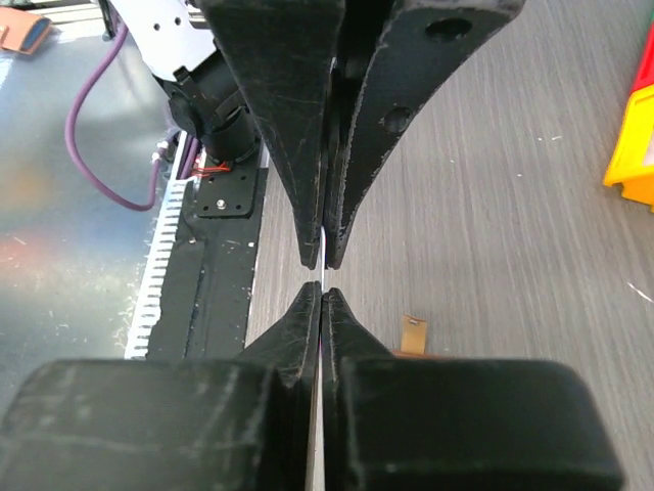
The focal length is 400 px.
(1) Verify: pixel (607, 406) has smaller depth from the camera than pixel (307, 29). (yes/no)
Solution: No
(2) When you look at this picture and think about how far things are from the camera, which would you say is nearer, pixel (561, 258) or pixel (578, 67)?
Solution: Pixel (561, 258)
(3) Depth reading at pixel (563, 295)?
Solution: ~373 millimetres
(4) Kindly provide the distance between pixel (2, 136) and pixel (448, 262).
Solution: ~655 millimetres
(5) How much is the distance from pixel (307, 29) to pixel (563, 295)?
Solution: ~390 millimetres
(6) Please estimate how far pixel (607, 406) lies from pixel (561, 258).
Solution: ~135 millimetres
